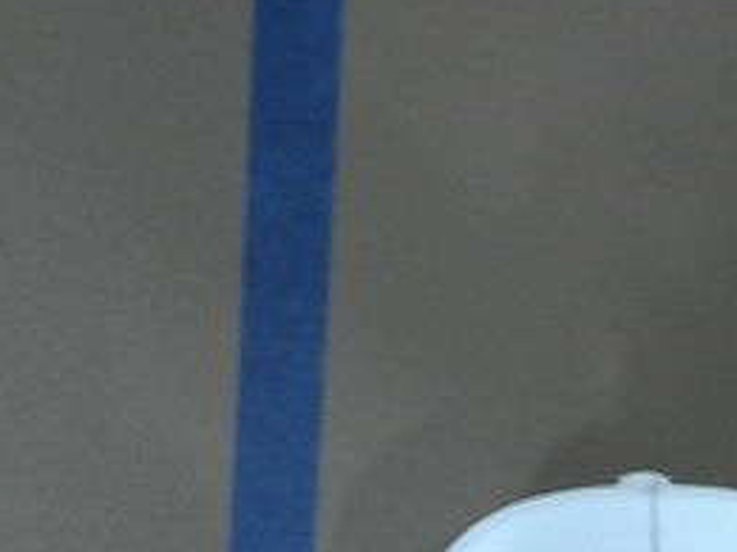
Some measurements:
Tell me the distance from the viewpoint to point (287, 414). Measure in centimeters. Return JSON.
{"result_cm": 15.5}

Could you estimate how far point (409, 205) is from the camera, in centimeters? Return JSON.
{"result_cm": 14.8}

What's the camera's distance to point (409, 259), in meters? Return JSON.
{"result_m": 0.149}

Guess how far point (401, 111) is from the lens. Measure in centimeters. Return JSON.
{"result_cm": 14.6}

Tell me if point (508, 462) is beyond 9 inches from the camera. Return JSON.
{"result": false}

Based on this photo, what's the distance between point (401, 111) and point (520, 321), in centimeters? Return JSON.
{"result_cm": 2.7}

